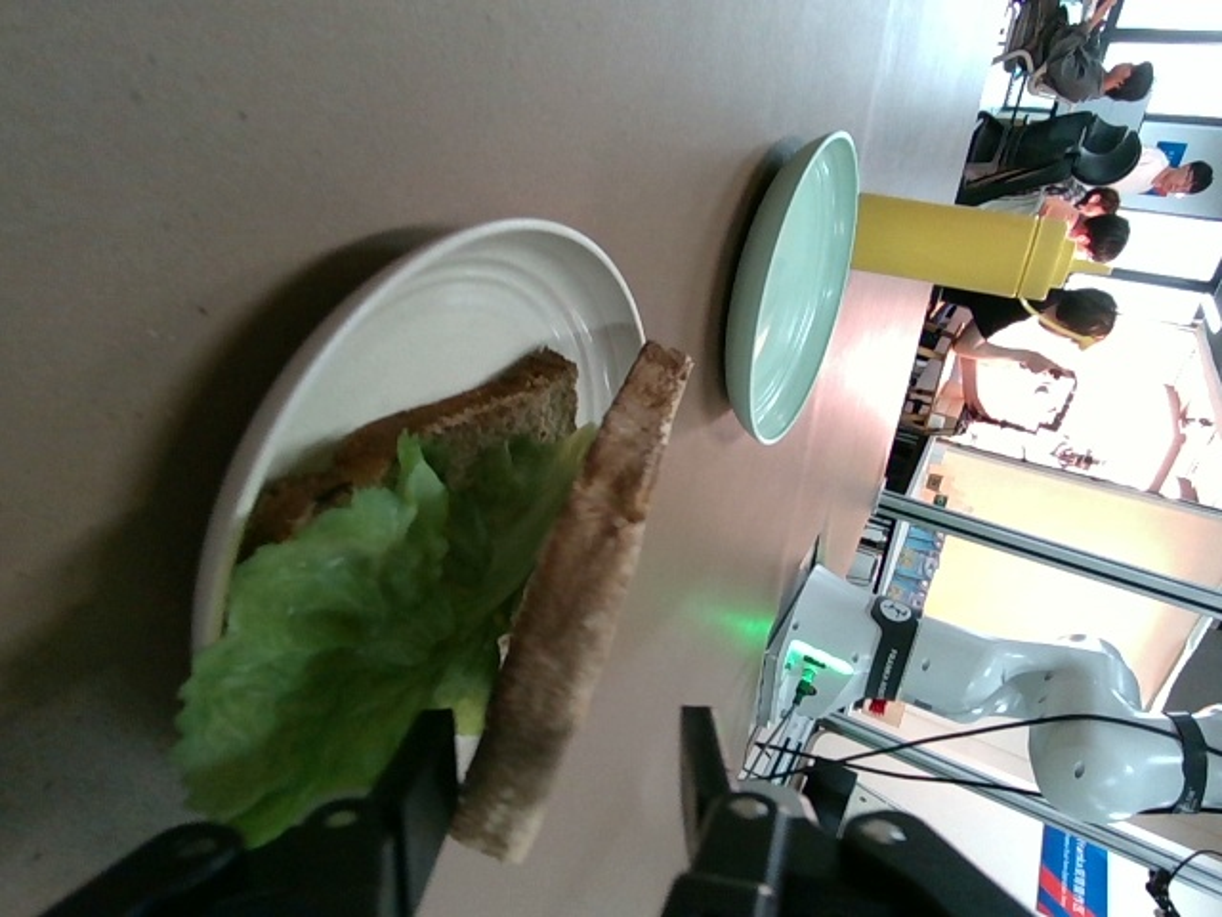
Q1. Check the length of the top slice. Give it in inches. Reply in plain English.
A1. Along its longest axis, the top slice measures 5 inches.

